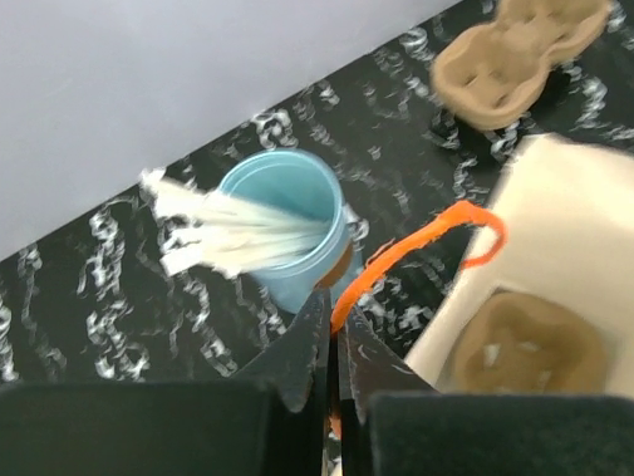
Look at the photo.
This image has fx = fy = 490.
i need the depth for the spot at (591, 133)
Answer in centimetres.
Close to 53.1 centimetres.

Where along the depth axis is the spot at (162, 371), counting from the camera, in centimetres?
Maybe 52.5 centimetres.

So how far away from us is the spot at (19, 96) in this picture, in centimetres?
It's 44.7 centimetres away.

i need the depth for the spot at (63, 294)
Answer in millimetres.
580 millimetres.

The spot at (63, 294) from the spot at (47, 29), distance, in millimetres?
roughly 299 millimetres

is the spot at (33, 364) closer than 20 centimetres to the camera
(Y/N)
N

